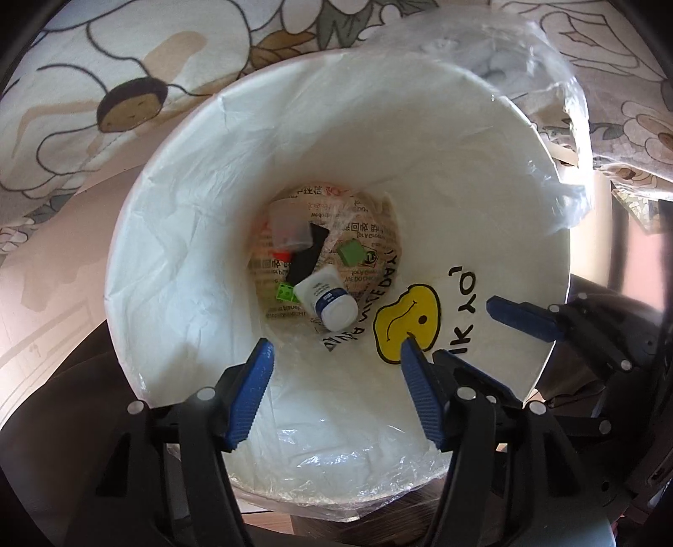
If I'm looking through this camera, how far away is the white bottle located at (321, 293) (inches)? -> Estimated at 12.3 in.
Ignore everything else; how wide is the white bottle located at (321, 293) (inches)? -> The white bottle located at (321, 293): about 2.1 in.
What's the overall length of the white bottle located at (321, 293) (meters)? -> close to 0.079 m
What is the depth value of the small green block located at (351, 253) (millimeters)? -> I'd say 363 mm.
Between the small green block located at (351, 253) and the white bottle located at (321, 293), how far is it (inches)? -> approx 3.3 in
